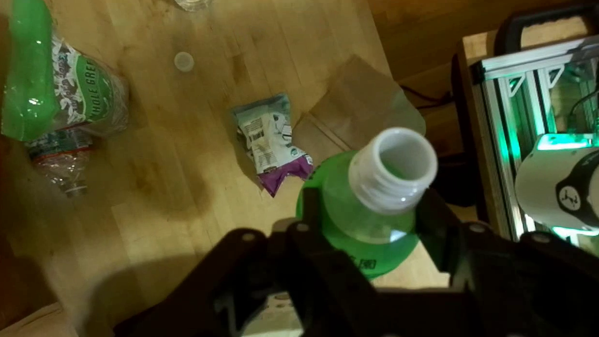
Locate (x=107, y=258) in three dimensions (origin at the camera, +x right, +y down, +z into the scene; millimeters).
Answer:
(-284, 133, 525)

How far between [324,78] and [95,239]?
41.6cm

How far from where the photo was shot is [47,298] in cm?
52.0

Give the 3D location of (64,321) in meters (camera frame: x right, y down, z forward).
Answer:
(-0.257, 0.167, 0.389)

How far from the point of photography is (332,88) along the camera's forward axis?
1.762 feet

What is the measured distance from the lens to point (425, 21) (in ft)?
4.87

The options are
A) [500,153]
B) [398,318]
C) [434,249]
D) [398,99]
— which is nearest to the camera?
[398,318]

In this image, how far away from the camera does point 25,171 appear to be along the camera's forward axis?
20.38 inches

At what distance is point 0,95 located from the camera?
0.52 metres

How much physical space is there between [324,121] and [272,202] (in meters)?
0.14

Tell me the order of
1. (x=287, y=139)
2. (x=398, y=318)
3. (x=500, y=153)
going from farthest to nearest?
(x=500, y=153) > (x=287, y=139) > (x=398, y=318)

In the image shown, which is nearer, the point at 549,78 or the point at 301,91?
the point at 301,91

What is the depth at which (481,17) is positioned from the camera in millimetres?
1504

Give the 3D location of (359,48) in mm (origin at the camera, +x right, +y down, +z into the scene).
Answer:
(91, -182, 539)

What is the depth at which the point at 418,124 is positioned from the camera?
21.71 inches

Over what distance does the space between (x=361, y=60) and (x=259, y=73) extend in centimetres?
15.4

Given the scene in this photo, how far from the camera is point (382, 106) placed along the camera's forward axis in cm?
53.3

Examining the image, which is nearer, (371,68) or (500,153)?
(371,68)

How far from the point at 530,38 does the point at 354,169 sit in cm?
71.4

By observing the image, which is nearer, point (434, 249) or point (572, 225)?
point (434, 249)

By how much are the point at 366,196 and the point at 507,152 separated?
621mm

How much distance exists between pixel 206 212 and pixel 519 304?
49.2 cm

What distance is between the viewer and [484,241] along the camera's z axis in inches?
4.58
